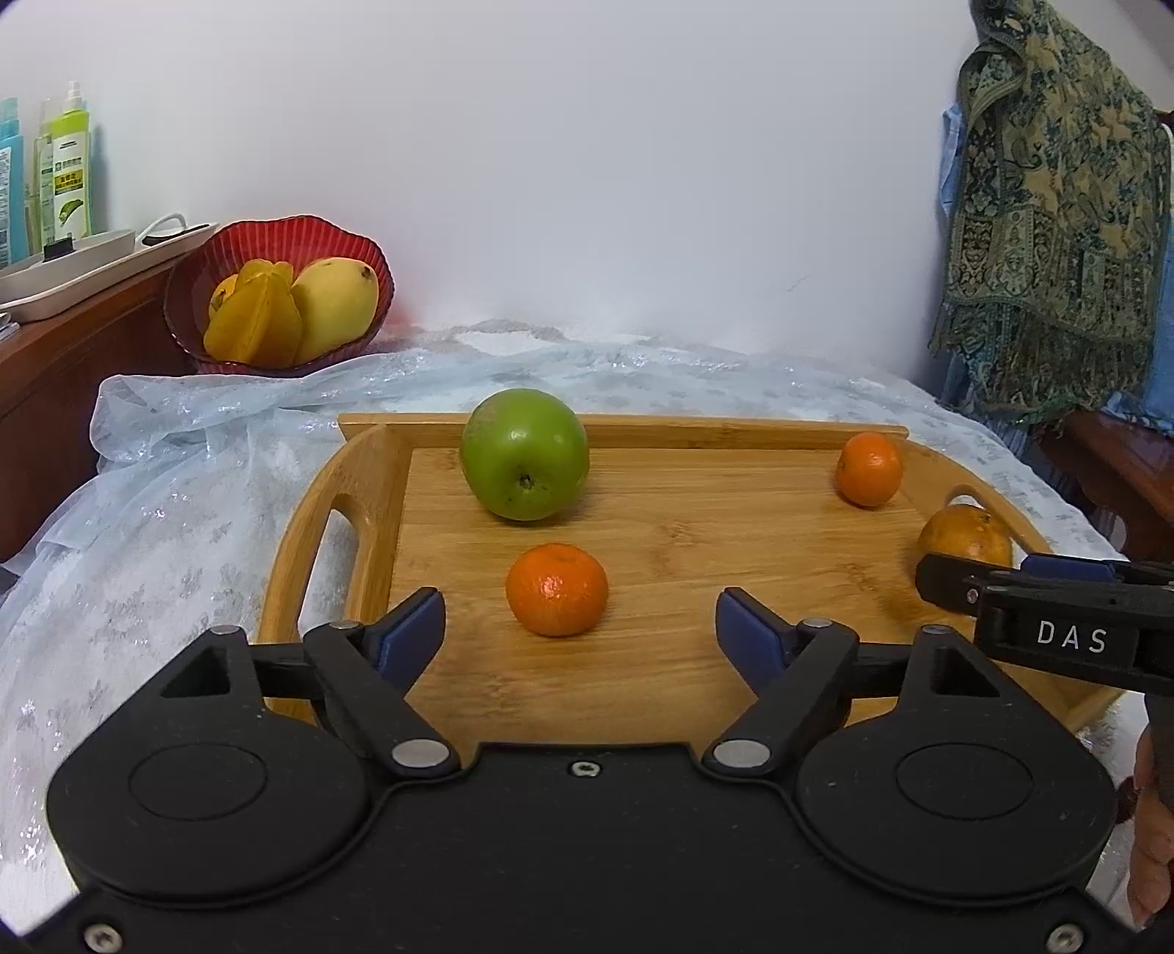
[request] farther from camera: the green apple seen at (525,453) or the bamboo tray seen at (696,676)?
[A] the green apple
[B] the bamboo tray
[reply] A
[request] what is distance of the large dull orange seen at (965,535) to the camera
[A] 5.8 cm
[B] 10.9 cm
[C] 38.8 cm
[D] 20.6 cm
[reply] D
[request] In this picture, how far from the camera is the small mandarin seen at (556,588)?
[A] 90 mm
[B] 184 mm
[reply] B
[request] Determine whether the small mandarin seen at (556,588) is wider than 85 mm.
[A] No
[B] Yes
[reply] A
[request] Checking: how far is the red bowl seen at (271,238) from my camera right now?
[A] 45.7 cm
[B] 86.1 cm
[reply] A
